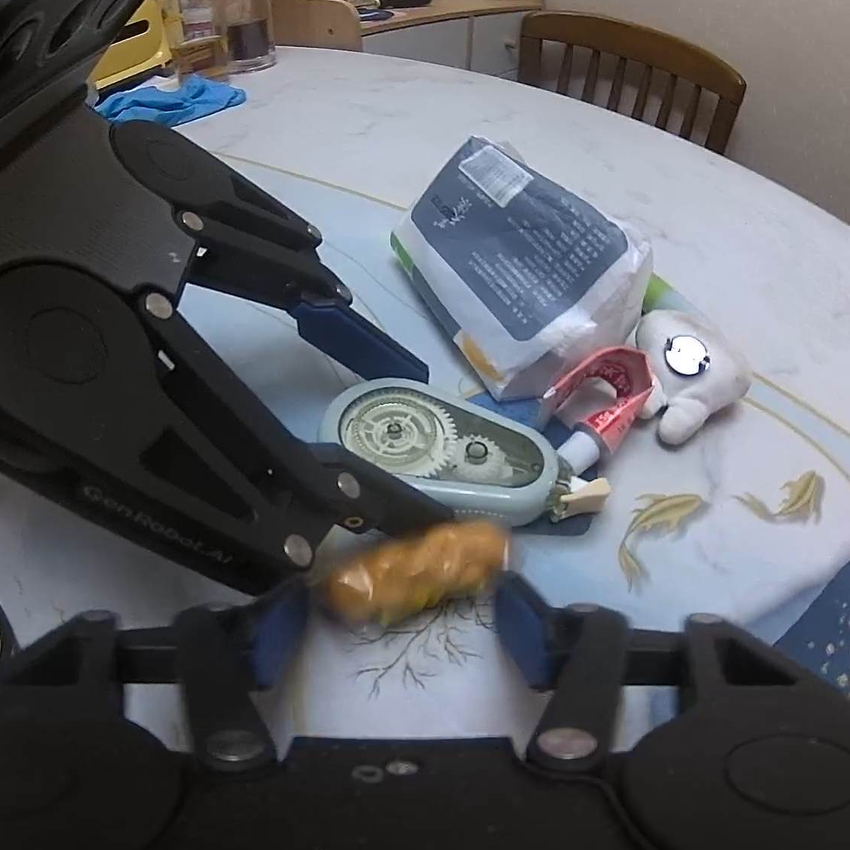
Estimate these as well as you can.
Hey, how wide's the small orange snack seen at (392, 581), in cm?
2.0cm.

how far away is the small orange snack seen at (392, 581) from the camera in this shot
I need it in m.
0.150m.

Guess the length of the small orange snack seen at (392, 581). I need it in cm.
5.4cm.

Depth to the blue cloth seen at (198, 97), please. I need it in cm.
45.1cm.

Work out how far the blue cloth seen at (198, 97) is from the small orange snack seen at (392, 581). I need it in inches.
20.9in.

